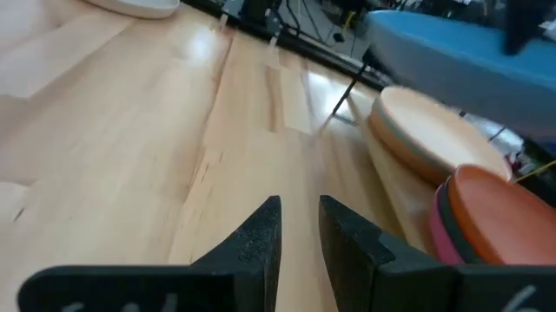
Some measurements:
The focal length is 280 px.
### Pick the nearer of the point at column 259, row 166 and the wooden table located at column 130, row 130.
the wooden table located at column 130, row 130

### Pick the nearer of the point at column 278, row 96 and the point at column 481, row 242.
the point at column 481, row 242

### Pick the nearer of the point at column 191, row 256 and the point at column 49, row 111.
the point at column 191, row 256

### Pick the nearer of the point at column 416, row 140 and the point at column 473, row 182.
the point at column 473, row 182

